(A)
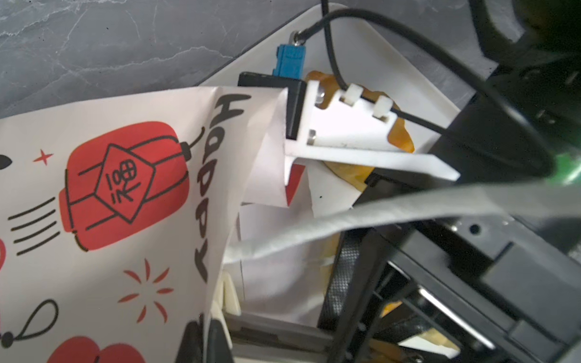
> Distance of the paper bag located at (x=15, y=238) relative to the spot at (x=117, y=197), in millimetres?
64
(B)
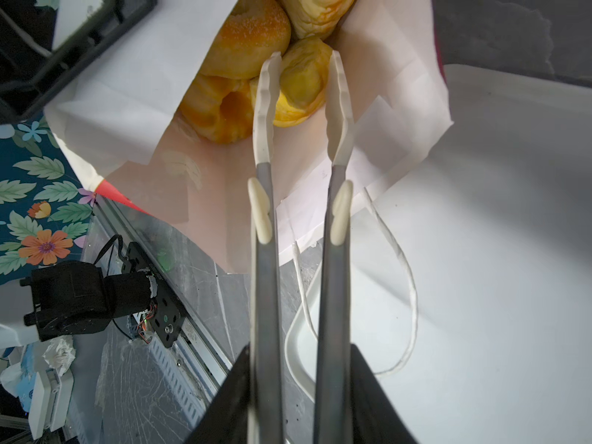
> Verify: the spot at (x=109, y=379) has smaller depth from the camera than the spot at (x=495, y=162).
Nope.
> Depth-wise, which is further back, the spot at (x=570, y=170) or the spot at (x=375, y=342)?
spot at (x=375, y=342)
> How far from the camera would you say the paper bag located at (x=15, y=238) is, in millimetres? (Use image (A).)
142
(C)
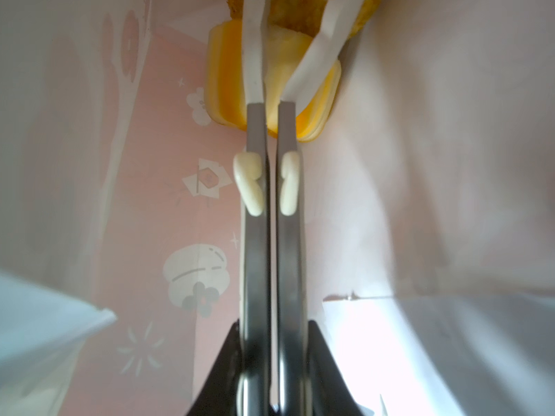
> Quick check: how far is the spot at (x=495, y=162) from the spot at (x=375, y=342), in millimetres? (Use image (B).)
169
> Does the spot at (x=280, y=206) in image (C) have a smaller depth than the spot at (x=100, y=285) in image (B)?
Yep.
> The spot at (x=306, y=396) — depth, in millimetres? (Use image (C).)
76
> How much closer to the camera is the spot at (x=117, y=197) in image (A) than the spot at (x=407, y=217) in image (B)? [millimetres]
70
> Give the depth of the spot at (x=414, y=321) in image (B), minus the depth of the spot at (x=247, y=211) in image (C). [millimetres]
124
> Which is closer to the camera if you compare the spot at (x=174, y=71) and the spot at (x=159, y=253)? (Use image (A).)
spot at (x=159, y=253)
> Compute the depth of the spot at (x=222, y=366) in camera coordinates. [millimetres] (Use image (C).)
70
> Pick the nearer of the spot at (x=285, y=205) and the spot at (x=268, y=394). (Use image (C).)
spot at (x=268, y=394)
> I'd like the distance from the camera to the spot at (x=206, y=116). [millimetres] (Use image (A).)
145
